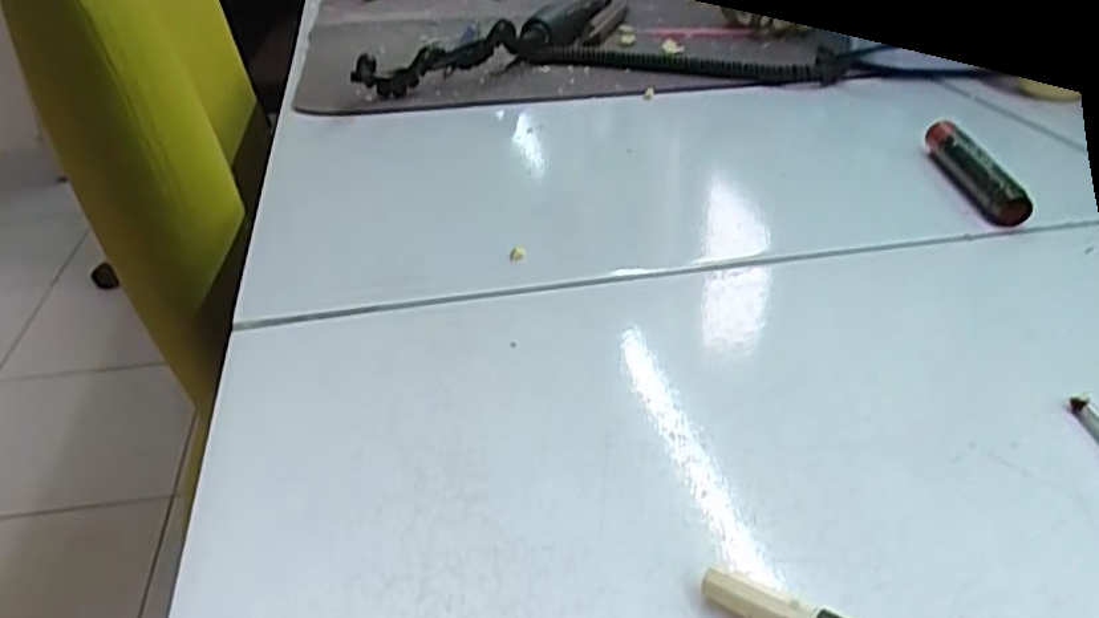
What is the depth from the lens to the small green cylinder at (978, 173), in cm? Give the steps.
Edge pixels: (929, 126), (1025, 222)
Actual size across the line of sight ≈ 6.0 cm
Apparent size = √((1025 − 929)² + (222 − 126)²) = 136 px
Focal length ≈ 850 px
Depth = focal length × actual size / apparent size = 850 × 6.0 / 136 = 37.5 cm
